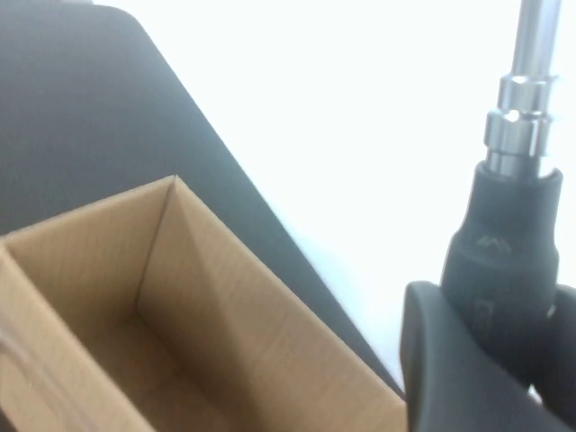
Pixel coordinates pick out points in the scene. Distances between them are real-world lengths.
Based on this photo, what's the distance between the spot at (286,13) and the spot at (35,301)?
35.5 cm.
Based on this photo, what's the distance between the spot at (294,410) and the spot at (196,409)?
7.9 cm.
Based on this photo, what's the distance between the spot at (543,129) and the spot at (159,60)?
59.9 cm.
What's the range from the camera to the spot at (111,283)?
32.7 cm.
